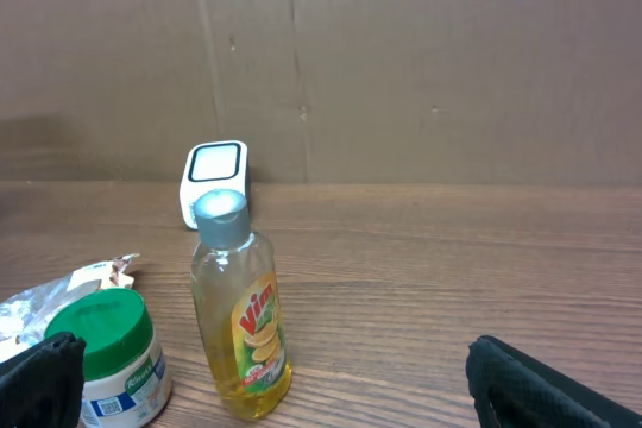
L/R offset from the jaws to the bottle at (x=233, y=281) (cm):
3 left
L/R of the jar at (x=106, y=319) w.r.t. gripper:
left
forward reach from the fingertips to the bottle at (x=233, y=281) (cm):
12
approach-axis distance from the gripper tips to the jar at (x=106, y=319) (cm):
13
